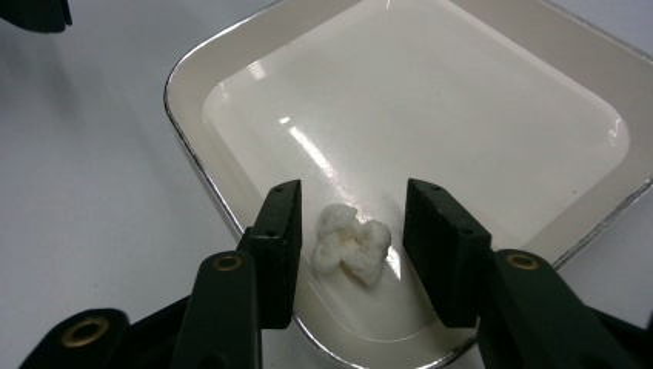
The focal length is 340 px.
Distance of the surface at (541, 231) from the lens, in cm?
10.9 cm.
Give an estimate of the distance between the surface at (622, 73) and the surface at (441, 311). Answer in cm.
11.8 cm.
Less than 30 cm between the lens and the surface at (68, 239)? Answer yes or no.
Yes.
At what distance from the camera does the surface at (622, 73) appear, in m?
0.122 m.
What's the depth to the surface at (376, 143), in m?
0.133 m.
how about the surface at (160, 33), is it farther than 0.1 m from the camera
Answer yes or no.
Yes.
